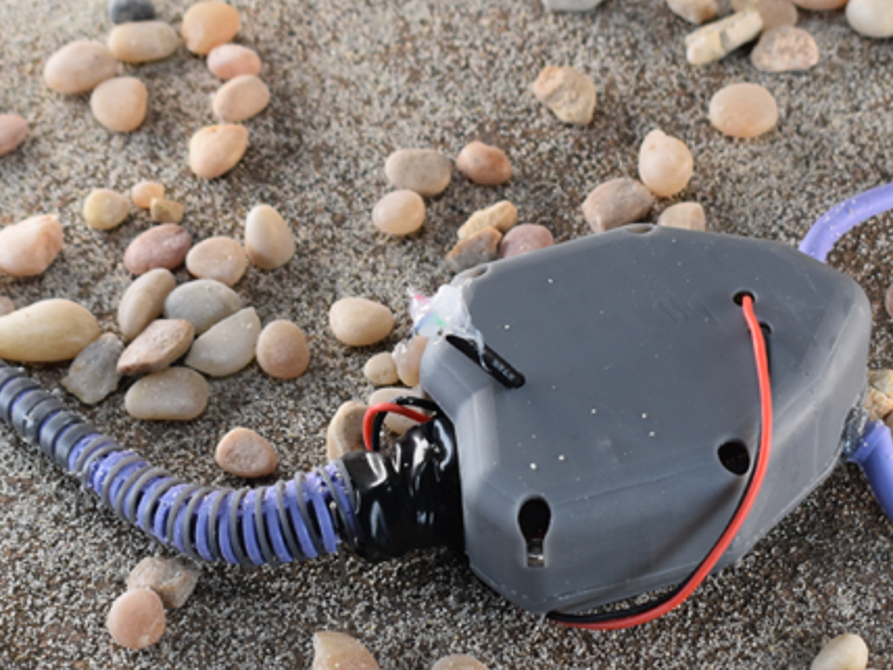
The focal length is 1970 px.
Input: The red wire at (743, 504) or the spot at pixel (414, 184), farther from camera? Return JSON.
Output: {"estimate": "spot at pixel (414, 184)"}
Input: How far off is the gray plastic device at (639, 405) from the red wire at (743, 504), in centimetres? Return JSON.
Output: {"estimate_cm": 1.7}
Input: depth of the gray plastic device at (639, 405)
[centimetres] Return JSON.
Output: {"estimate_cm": 23.9}
